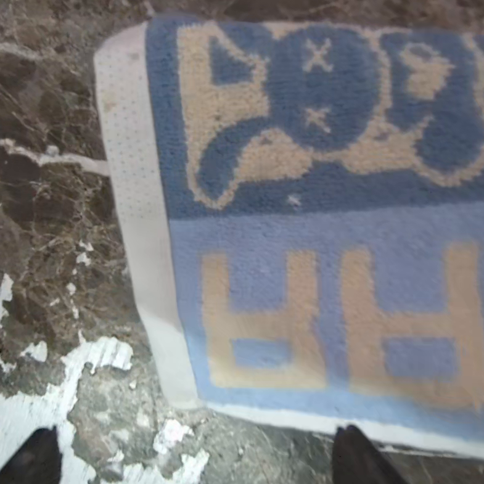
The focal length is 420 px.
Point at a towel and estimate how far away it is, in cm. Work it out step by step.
Location: (457, 240)
Opposite edges: (429, 450), (454, 33)
Span in pixels = sqrt((454 - 429)^2 + (450 - 33)^2) = 418 px
Real span: about 10.9 cm
Depth = focal length * real span / span in pixels = 420 * 10.9 / 418 = 11.0 cm
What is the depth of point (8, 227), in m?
0.161
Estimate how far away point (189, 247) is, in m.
0.127
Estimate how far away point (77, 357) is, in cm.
16.3
